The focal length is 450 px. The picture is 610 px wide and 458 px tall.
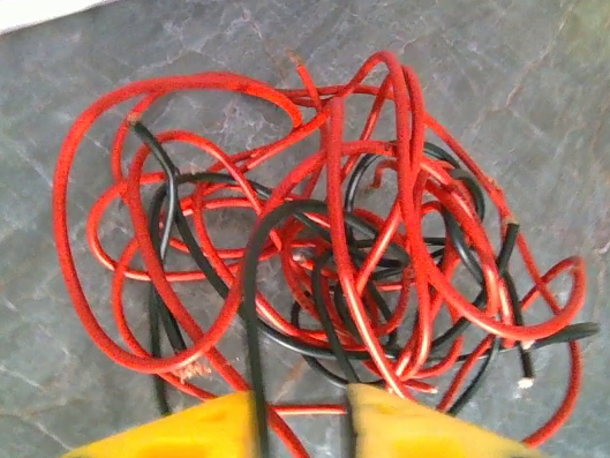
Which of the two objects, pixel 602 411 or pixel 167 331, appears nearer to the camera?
pixel 167 331

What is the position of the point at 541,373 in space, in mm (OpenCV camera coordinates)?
(104, 63, 198)

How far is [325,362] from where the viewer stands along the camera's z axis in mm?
166

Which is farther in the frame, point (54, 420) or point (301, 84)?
point (301, 84)

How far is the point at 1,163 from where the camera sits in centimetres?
15.1

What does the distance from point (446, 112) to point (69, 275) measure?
178 millimetres

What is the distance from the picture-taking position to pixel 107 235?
0.513 ft

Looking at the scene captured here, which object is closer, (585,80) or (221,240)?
(221,240)

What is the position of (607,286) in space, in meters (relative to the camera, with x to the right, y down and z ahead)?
(0.150, 0.029, 0.225)

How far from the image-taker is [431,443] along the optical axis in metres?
0.070

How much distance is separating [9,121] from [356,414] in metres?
0.154

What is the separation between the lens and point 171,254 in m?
0.162

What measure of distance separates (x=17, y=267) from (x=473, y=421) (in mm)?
179

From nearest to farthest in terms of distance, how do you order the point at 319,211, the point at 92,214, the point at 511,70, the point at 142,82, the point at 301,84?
1. the point at 319,211
2. the point at 92,214
3. the point at 142,82
4. the point at 301,84
5. the point at 511,70

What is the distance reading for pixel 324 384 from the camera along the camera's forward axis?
167 mm

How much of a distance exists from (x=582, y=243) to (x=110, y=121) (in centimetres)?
22.4

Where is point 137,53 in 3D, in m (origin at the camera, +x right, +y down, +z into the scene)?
(-0.066, -0.069, 0.178)

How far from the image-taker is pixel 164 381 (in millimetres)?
150

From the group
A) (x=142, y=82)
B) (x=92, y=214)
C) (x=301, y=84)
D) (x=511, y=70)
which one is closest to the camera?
(x=92, y=214)

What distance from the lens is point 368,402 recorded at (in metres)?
0.081

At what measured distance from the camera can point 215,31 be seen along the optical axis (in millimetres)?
191

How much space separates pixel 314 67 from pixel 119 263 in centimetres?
11.9

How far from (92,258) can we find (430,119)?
0.153 meters
